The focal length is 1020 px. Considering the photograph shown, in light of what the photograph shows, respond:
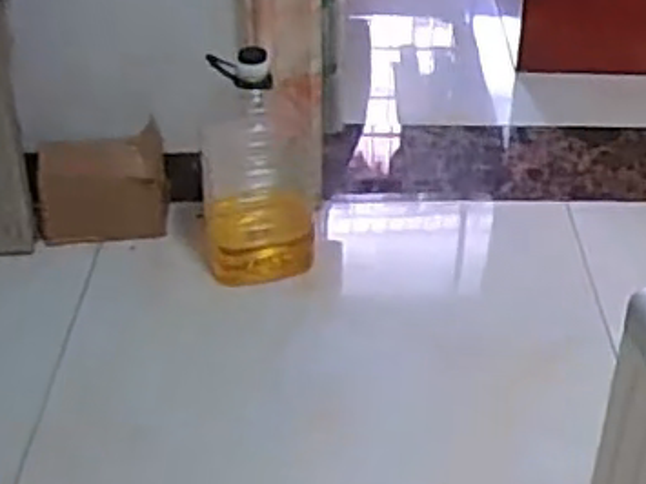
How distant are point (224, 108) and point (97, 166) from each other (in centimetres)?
24.5

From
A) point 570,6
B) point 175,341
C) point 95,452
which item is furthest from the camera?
point 570,6

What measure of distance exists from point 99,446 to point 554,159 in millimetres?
1000

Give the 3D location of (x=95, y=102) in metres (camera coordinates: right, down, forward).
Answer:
(-0.358, -0.222, 1.645)

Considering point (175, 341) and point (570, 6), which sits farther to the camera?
point (570, 6)

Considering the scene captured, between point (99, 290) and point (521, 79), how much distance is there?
1122 mm

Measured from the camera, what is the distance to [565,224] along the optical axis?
70.18 inches

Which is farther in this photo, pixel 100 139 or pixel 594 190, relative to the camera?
pixel 594 190

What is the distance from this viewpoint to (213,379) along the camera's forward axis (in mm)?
1626

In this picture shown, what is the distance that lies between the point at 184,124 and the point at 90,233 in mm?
236

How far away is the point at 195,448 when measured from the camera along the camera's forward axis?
1.593 meters

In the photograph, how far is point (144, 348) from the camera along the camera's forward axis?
1.585 m

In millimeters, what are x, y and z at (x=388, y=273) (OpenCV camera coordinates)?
(112, 53, 1743)

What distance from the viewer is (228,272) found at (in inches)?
64.97

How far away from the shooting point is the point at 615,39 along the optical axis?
2.146m

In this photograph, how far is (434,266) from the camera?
175.7 centimetres

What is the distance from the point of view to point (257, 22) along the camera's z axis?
1.575m

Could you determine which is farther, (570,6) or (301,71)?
(570,6)

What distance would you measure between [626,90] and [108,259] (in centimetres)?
118.5

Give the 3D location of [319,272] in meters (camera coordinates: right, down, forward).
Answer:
(-0.005, 0.049, 1.728)

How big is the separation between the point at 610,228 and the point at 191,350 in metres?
0.747

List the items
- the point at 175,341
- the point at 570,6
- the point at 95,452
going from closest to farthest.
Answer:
the point at 95,452, the point at 175,341, the point at 570,6

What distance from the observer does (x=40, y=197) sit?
1653 millimetres
